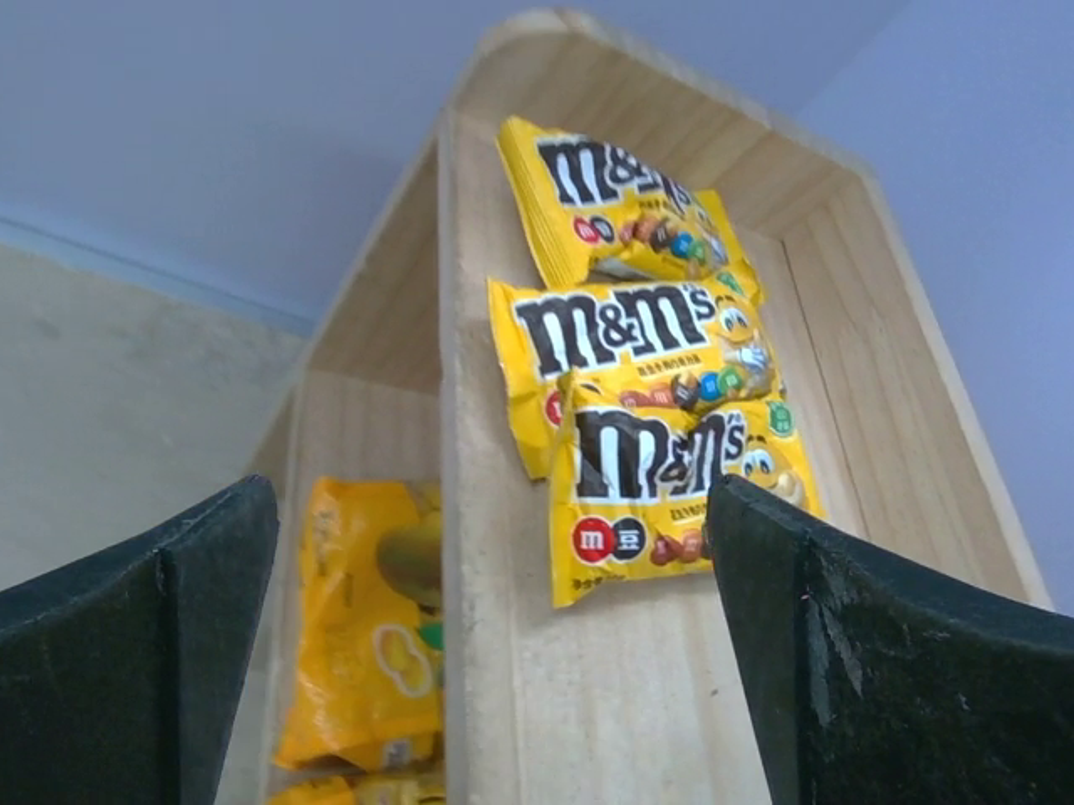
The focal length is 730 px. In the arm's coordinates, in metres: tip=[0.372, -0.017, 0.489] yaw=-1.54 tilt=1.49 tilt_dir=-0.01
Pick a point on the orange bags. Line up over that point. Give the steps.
Orange bags: pixel (363, 654)
Where the gripper would land: (188, 769)
Gap right in the image ≈ 0.038 m
Gap up in the image ≈ 0.020 m
Image right, in the arm's axes = (cos(yaw), sin(yaw)) = (cos(-1.54), sin(-1.54)) = (0.031, -1.000)
Image up, in the arm's axes = (-sin(yaw), cos(yaw)) = (1.000, 0.031)
Move = gap right · image right + gap up · image up = 0.038 · (0.031, -1.000) + 0.020 · (1.000, 0.031) = (0.021, -0.037) m
New position = tip + move = (0.372, -0.017) + (0.021, -0.037) = (0.393, -0.054) m
Distance to move = √(0.021² + (-0.037)²) = 0.043 m
Lined up to begin with (within 0.02 m)? 0.043 ≥ 0.02, so no
